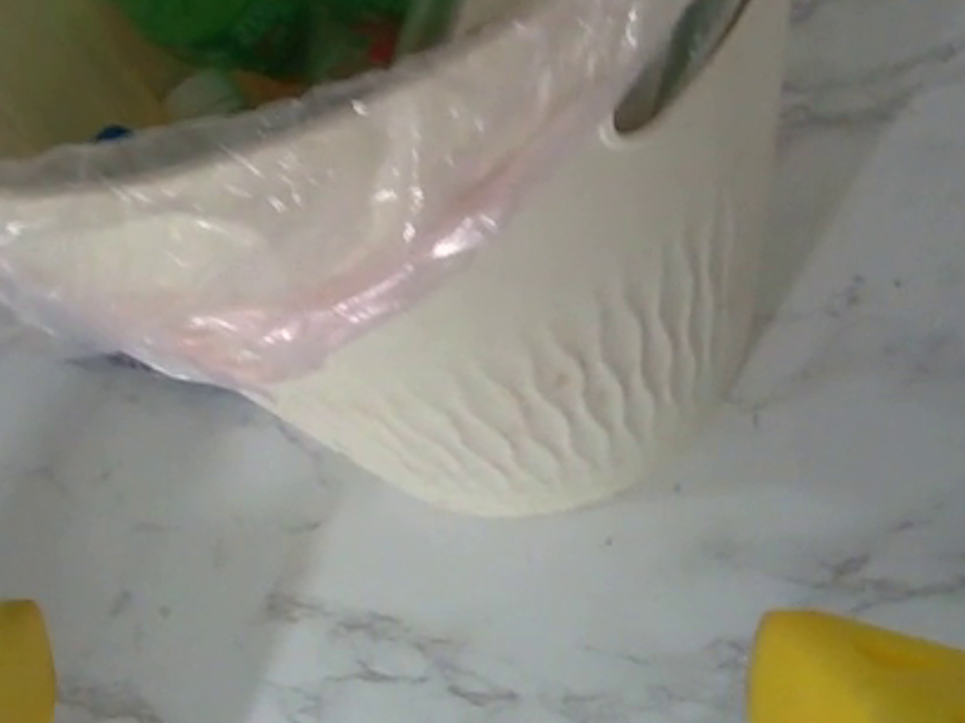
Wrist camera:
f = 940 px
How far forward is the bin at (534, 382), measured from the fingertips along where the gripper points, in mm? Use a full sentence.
To be level with the bin at (534, 382), the gripper must still advance 166 millimetres.
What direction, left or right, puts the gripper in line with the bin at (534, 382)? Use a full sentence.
Relative to my fingers, the bin at (534, 382) is on my right.
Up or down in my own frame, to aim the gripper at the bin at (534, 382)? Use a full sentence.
In the tool frame, pointing straight at the bin at (534, 382) requires the gripper to move down.
